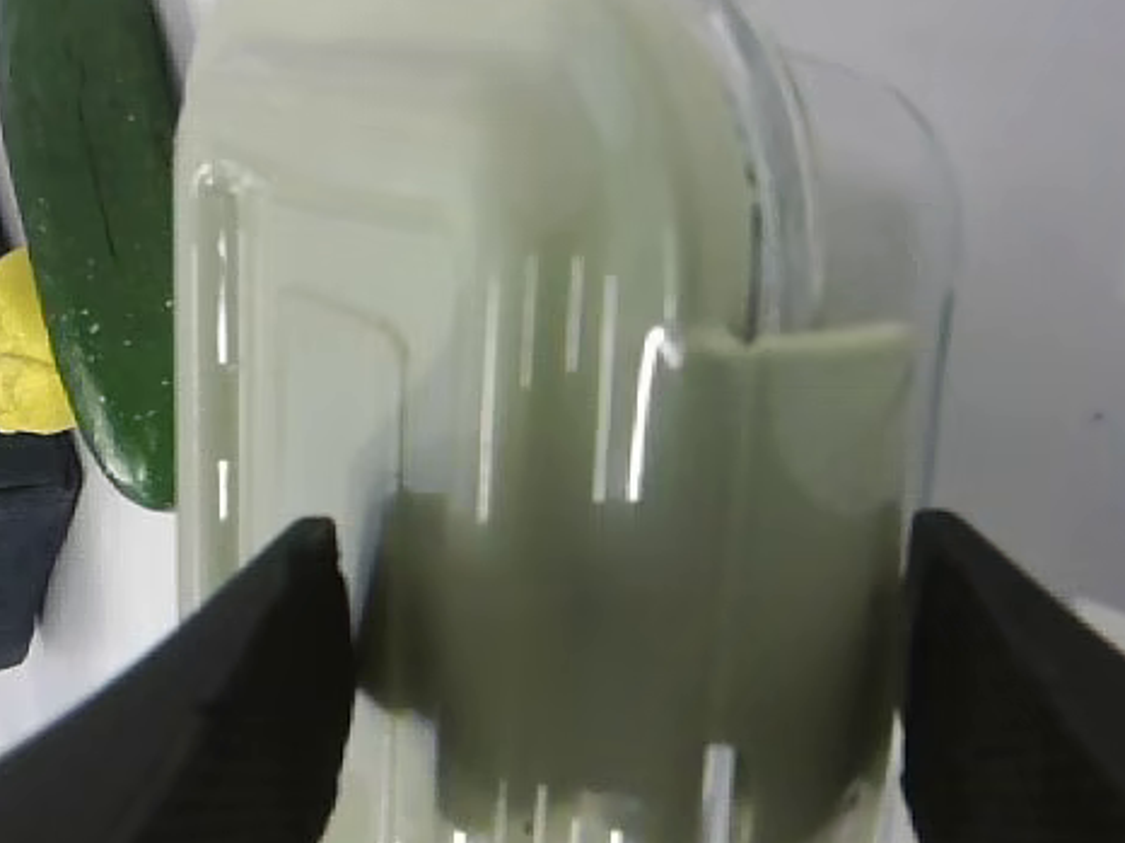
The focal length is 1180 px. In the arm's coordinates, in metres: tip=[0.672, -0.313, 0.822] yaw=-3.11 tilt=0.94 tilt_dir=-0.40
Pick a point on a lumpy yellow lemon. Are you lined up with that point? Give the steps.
Lumpy yellow lemon: pixel (10, 380)
Going straight down, the gripper lands at: (619, 596)
Error right in the picture ≈ -0.264 m
Error up in the picture ≈ -0.001 m
Picture right, in the arm's axes = (cos(yaw), sin(yaw)) = (cos(-3.11), sin(-3.11)) = (-1.000, -0.032)
Picture up, in the arm's axes = (-sin(yaw), cos(yaw)) = (0.032, -1.000)
Move = error right × picture right + error up × picture up = -0.264 × (-1.000, -0.032) + (-0.001) × (0.032, -1.000) = (0.264, 0.009) m
Goal = tip + move = (0.672, -0.313) + (0.264, 0.009) = (0.936, -0.304) m
Distance to move = √(0.264² + 0.009²) = 0.264 m
Lined up (within 0.02 m)? 0.264 ≥ 0.02, so no
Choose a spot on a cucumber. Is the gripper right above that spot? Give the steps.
Cucumber: pixel (85, 88)
Going straight down, the gripper lands at: (619, 596)
Error right in the picture ≈ -0.219 m
Error up in the picture ≈ 0.074 m
Picture right, in the arm's axes = (cos(yaw), sin(yaw)) = (cos(-3.11), sin(-3.11)) = (-1.000, -0.032)
Picture up, in the arm's axes = (-sin(yaw), cos(yaw)) = (0.032, -1.000)
Move = error right × picture right + error up × picture up = -0.219 × (-1.000, -0.032) + 0.074 × (0.032, -1.000) = (0.221, -0.067) m
Goal = tip + move = (0.672, -0.313) + (0.221, -0.067) = (0.893, -0.380) m
Distance to move = √(0.221² + (-0.067)²) = 0.231 m
Lined up (within 0.02 m)? 0.231 ≥ 0.02, so no
